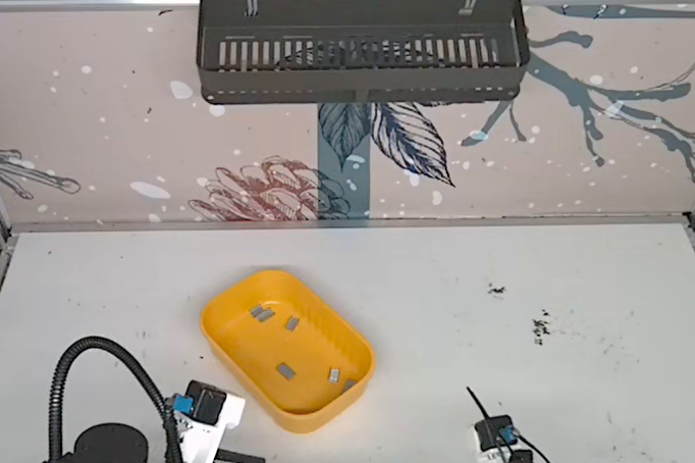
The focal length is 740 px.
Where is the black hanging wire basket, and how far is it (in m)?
(315, 50), 1.074 m
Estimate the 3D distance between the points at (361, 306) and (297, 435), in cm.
24.0
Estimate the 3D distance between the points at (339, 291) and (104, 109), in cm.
44.9
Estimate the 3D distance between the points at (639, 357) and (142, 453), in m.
0.770
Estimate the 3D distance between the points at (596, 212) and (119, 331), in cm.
81.8
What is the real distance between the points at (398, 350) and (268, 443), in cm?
23.6
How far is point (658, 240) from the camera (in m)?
1.211
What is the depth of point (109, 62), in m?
1.047
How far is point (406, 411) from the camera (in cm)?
99.9
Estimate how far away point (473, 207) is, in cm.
125.7
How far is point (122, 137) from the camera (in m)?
1.159
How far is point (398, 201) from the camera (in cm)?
125.3
